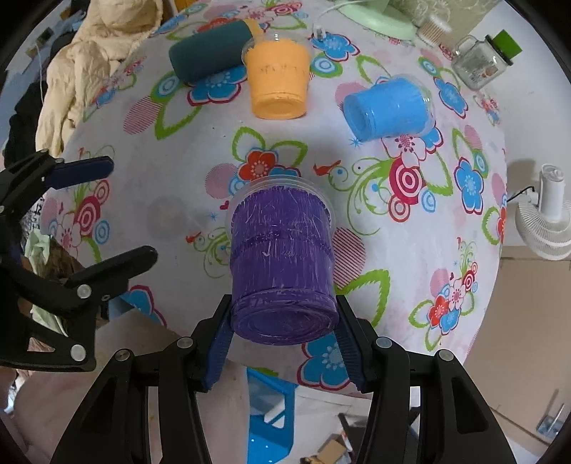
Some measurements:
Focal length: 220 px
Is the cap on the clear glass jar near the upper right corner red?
No, it is green.
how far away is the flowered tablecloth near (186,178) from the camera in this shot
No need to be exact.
around 20 centimetres
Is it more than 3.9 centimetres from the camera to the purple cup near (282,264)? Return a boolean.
true
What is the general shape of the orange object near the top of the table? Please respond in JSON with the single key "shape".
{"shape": "cylindrical"}
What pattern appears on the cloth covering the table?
The cloth bears a colourful pattern of flowers, leaves and swirls on a pale background.
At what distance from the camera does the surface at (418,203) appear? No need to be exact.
around 22 centimetres
